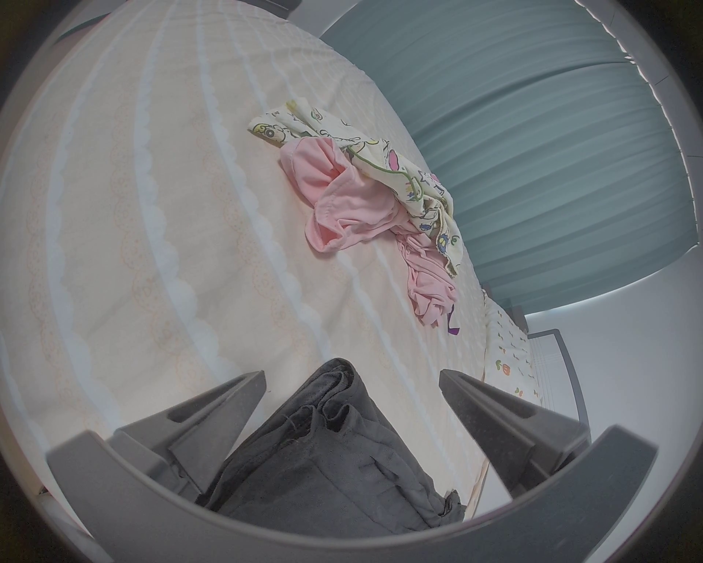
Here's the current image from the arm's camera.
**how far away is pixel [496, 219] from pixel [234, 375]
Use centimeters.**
Somewhere around 158.4 cm.

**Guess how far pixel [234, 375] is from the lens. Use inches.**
Roughly 4.2 in from the viewpoint.

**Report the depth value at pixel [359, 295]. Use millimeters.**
Roughly 217 mm from the viewpoint.

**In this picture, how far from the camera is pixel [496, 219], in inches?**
Roughly 43.8 in.

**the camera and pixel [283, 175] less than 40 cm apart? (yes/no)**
Yes.

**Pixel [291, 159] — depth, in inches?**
6.4 in or so.

